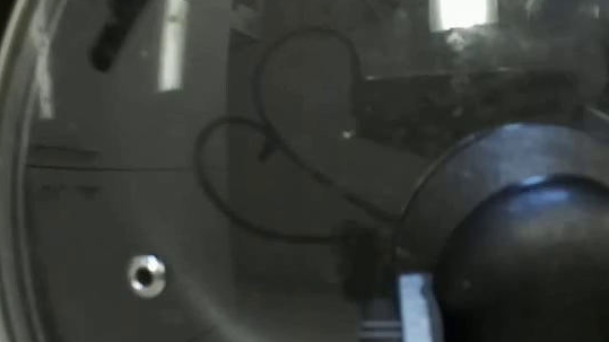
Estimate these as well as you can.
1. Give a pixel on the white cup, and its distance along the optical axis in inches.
This photo doesn't show any white cup.
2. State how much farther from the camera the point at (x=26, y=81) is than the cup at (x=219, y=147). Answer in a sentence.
I don't see the cup anywhere in the frame.
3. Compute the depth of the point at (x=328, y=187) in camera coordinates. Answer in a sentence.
The z-distance from the camera to the point at (x=328, y=187) is 7.9 inches.
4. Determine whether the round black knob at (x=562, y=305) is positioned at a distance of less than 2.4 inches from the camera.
No
